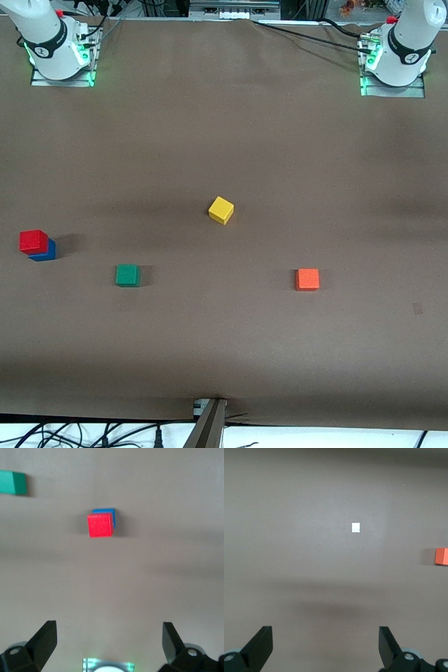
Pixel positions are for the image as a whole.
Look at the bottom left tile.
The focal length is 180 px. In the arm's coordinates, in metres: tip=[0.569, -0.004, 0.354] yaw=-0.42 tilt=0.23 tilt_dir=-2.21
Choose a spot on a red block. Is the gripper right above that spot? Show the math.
Red block: pixel (100, 525)
Going straight down, the gripper lands at: (124, 538)
Error right in the picture ≈ -0.047 m
Error up in the picture ≈ 0.052 m
Picture right, in the arm's axes = (cos(yaw), sin(yaw)) = (cos(-0.42), sin(-0.42)) = (0.913, -0.408)
Picture up, in the arm's axes = (-sin(yaw), cos(yaw)) = (0.408, 0.913)
Move = error right × picture right + error up × picture up = -0.047 × (0.913, -0.408) + 0.052 × (0.408, 0.913) = (-0.022, 0.067) m
Goal = tip + move = (0.569, -0.004) + (-0.022, 0.067) = (0.547, 0.063) m
Length of the move = √((-0.022)² + 0.067²) = 0.071 m
Lined up (within 0.02 m)? 0.071 ≥ 0.02, so no
